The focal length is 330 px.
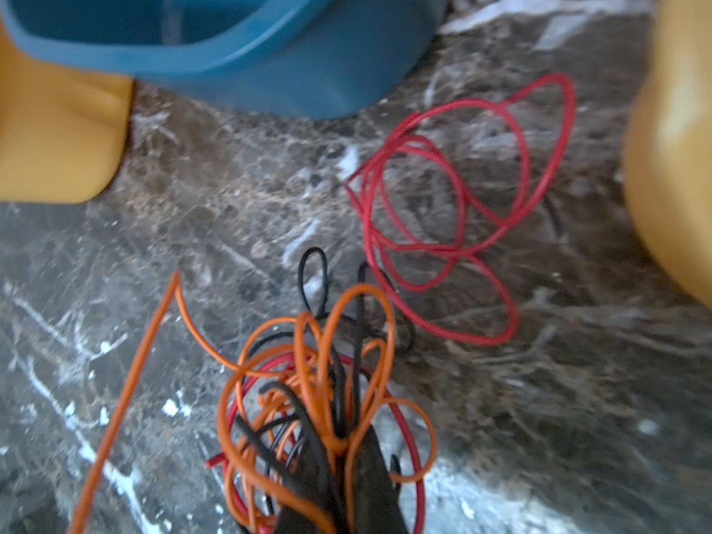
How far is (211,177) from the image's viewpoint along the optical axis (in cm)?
15.7

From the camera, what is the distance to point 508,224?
10.4cm

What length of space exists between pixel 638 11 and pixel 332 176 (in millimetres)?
98

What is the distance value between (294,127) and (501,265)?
0.309 ft

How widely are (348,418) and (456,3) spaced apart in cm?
12.5

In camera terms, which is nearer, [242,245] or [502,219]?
[502,219]

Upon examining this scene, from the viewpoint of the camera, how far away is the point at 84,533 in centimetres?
21.0

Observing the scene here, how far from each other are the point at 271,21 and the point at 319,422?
0.081 metres

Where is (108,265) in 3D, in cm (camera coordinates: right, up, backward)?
(-14.9, 0.1, -19.4)

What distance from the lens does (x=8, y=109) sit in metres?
0.127

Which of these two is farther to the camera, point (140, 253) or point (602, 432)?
point (140, 253)

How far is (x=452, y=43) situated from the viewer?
0.109 meters

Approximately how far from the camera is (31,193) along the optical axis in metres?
0.159

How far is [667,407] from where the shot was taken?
9.1 cm

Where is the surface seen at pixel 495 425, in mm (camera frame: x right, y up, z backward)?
(43, -46, -108)

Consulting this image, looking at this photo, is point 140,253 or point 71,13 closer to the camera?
point 71,13

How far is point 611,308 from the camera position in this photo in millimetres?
95

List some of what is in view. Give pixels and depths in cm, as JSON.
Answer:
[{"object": "red coil", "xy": [448, 205], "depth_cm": 11.2}]
